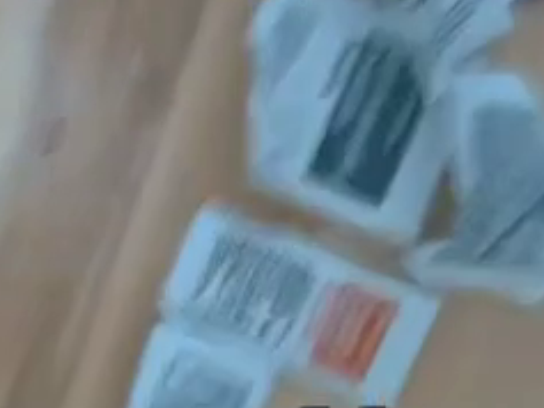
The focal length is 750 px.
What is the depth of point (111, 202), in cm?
17.7
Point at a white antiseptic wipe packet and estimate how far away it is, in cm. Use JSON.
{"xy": [267, 296], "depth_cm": 18.0}
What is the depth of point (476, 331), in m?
0.19
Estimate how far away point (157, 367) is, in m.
0.18
